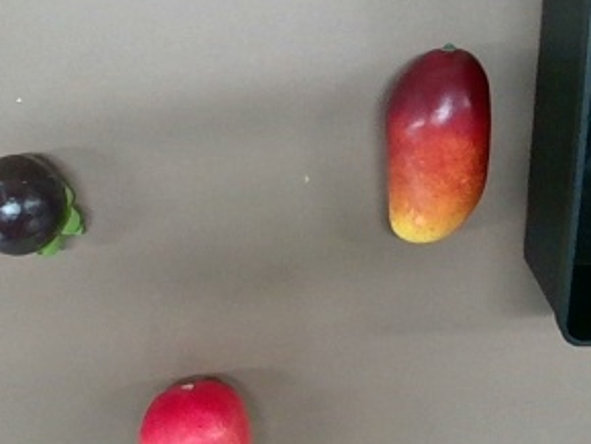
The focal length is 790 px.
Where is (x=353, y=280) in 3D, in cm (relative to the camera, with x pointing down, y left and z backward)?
(4.0, -4.0, -54.7)

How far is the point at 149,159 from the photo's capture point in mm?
513

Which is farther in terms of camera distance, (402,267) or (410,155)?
(402,267)

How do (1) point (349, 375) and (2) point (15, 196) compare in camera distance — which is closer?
(2) point (15, 196)

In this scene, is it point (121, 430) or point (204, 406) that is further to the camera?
point (121, 430)

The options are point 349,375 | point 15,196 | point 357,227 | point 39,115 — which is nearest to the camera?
point 15,196

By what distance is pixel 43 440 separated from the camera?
1.898 feet

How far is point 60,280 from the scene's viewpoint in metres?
0.538

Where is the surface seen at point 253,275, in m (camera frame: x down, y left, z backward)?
(0.037, 0.029, -0.543)

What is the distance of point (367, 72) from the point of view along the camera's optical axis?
50.2 cm

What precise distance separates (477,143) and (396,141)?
0.047 meters

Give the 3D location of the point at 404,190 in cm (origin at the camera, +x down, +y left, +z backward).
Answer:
(-1.9, -6.6, -48.2)

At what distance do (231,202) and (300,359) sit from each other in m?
0.127

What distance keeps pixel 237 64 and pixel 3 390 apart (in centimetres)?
29.0

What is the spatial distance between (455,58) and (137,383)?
314 millimetres

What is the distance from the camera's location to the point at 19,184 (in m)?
0.466

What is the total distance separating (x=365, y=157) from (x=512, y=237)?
0.117 metres

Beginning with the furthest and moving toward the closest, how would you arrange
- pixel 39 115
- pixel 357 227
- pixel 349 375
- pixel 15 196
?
pixel 349 375, pixel 357 227, pixel 39 115, pixel 15 196

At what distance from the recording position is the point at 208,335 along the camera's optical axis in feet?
1.823

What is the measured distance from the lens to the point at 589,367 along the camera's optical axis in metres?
0.578

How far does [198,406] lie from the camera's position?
51.9cm

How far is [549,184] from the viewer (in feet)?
1.578

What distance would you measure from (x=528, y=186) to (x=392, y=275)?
0.109 meters
